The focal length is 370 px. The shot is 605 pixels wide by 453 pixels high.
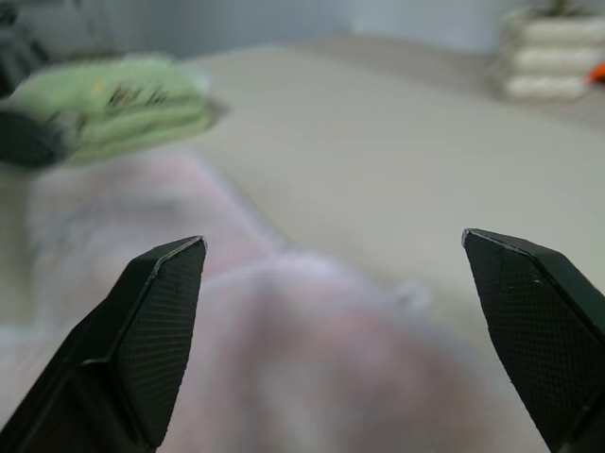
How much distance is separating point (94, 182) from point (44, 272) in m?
0.102

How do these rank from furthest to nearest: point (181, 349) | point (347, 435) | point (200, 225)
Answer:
point (200, 225) > point (347, 435) > point (181, 349)

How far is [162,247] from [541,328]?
0.262 ft

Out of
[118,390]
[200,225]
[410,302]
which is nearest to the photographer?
[118,390]

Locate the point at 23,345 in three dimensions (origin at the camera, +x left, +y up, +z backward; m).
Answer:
(0.128, -0.056, -0.171)

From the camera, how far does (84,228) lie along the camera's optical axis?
0.242 metres

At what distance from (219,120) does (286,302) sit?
262 millimetres

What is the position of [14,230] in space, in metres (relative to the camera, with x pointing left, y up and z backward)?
(0.186, -0.004, -0.242)

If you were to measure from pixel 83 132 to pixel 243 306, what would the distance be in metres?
0.232

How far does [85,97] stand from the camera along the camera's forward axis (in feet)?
1.031

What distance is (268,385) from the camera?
5.90 inches

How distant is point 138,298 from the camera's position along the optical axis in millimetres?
65

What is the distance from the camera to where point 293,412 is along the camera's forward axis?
141 mm

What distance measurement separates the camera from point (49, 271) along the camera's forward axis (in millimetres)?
211

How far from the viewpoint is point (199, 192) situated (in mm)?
273

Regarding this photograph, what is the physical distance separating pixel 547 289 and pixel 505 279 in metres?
0.014

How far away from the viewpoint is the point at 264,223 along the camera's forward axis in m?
0.240

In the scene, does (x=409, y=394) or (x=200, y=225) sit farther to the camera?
(x=200, y=225)

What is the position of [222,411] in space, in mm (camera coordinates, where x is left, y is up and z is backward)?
(29, -71, -142)

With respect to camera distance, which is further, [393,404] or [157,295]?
[393,404]

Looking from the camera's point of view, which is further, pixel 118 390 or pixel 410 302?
pixel 410 302

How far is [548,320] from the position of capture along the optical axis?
67mm

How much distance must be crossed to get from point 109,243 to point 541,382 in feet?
0.749
